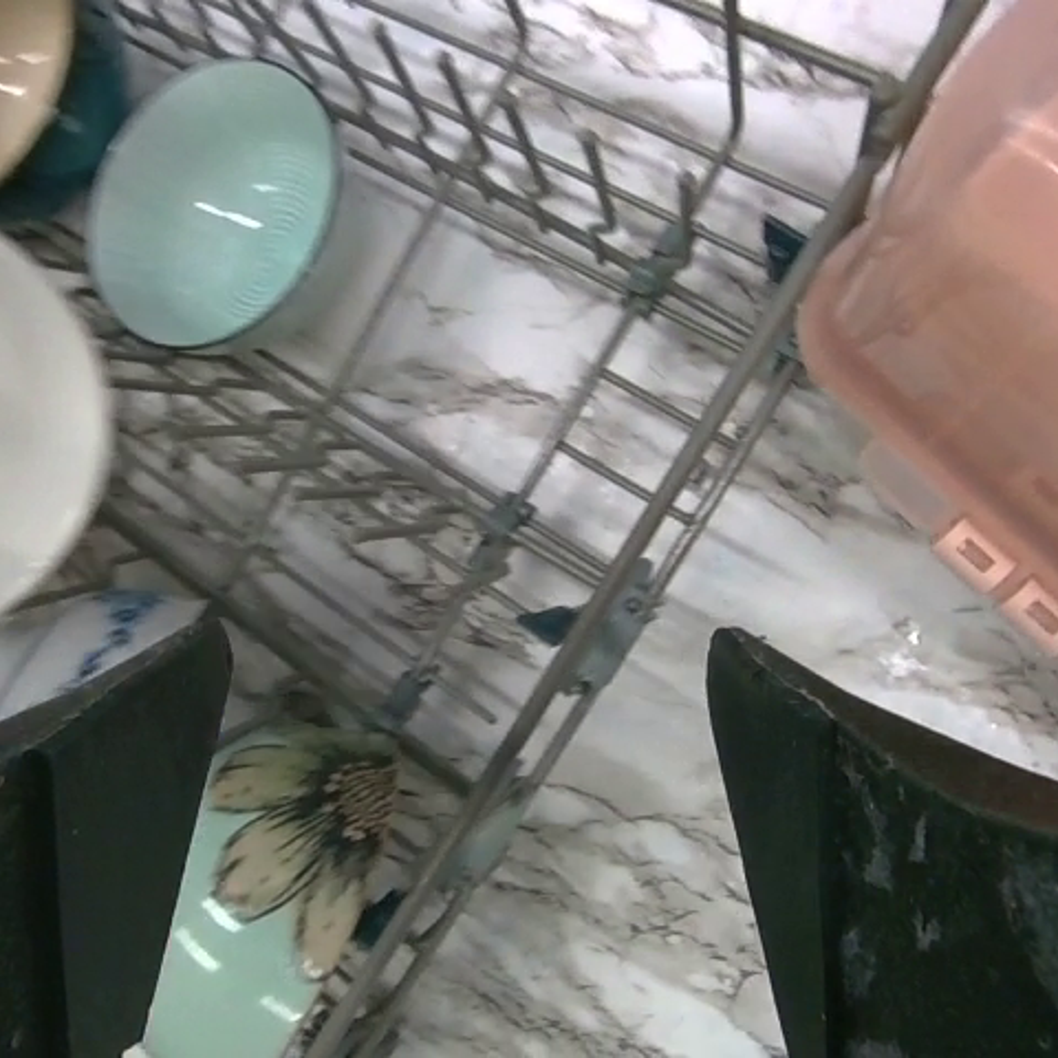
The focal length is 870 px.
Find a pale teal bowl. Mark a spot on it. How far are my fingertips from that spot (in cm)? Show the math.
Where the fingertips would meet: at (462, 649), depth ≈ 14.9 cm
Pale teal bowl: at (217, 188), depth ≈ 34.9 cm
Forward = object depth - fingertip depth = 34.9 - 14.9 = 20.0 cm
Right of the fingertips ≈ -10.8 cm
Down from the fingertips ≈ -16.1 cm
Total distance = √(forward² + right² + down²) = √(20.0² + (-10.8)² + (-16.1)²) = 27.9 cm
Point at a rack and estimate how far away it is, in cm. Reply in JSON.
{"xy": [281, 486], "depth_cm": 38.1}
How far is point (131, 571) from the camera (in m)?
0.40
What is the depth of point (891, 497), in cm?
20.9
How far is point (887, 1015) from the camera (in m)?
0.08
